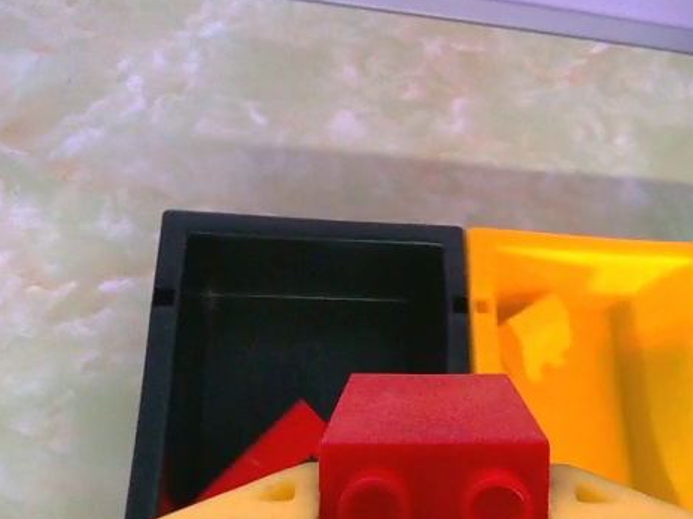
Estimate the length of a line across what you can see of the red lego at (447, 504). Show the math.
Physical span ≈ 2.9 cm
Endpoints: (321, 504), (547, 504)
Span in pixels = 547 - 321 = 226 px
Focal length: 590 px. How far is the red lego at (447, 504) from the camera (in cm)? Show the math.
Distance = focal length · physical span / span in pixels = 590 · 2.9 / 226 = 7.6 cm
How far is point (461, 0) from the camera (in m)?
0.393
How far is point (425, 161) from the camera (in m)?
0.345
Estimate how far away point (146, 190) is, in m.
0.302
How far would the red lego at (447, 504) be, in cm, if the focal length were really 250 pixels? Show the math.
Distance = focal length · physical span / span in pixels = 250 · 2.9 / 226 = 3.2 cm
